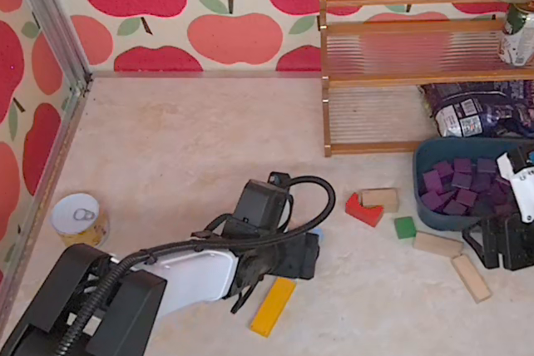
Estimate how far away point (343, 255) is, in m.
0.98
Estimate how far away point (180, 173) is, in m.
1.09
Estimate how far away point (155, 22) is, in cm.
117.3
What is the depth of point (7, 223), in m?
1.02
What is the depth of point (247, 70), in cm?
126.9
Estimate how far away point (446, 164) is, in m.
1.06
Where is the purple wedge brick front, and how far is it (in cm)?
(432, 184), 104.0 cm
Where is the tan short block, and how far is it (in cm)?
(389, 198), 102.8 cm
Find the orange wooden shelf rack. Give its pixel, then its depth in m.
(414, 47), 1.218 m
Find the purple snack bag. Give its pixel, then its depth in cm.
(462, 108), 108.3 cm
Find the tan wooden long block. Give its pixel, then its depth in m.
(471, 277), 0.948 m
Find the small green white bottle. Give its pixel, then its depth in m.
(520, 42), 0.984 m
